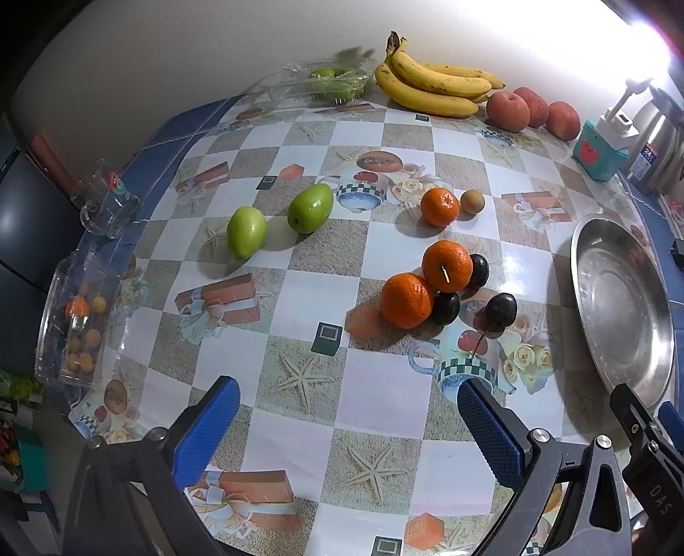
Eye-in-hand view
depth from camera for the loose oranges @ x=447, y=265
Answer: Roughly 16.6 centimeters.
Estimate the distance between the camera and the counter @ x=308, y=291.
Answer: Roughly 22.2 centimeters.
What depth does the camera see point x=407, y=283 at?
Answer: Roughly 17.6 centimeters.
Which of the two, point x=255, y=511 or point x=239, y=91, is further from the camera?
Answer: Point x=239, y=91.
Give the depth of point x=544, y=376 relative to the camera.
Answer: Roughly 17.2 centimeters.
